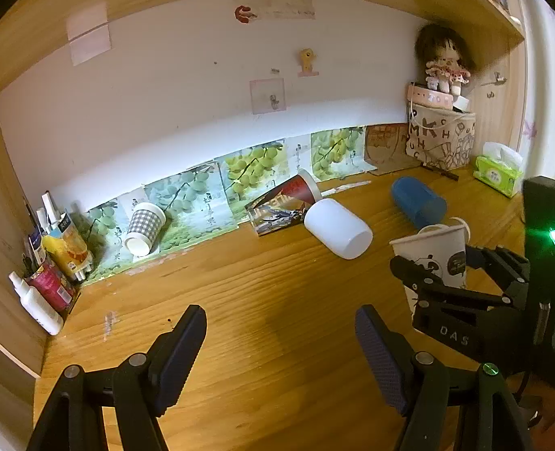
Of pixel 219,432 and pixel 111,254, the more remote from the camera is pixel 111,254.
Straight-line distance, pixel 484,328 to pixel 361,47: 23.5 inches.
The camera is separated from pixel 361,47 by 17.6 inches.
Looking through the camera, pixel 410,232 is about 14.9 inches away.
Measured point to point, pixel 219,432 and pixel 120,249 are 16.3 inches apart.
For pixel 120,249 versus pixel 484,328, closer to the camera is pixel 484,328.
